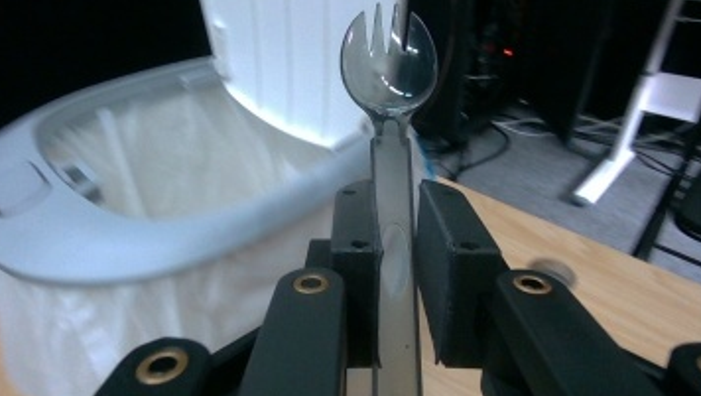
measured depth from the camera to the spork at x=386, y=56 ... 0.126 m
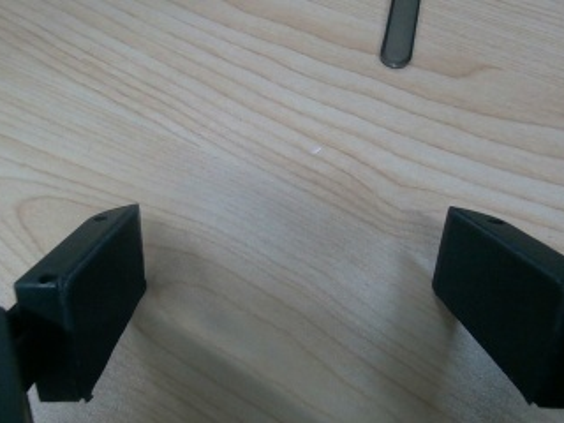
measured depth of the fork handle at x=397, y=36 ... 0.151 m
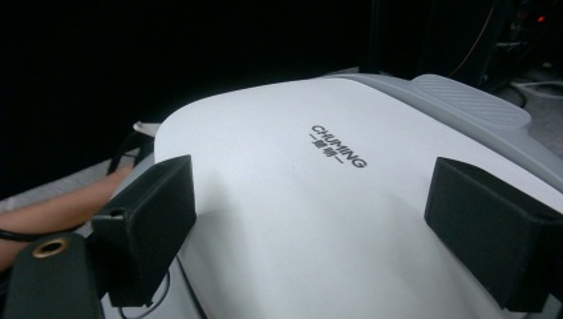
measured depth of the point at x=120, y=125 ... 1.172 m
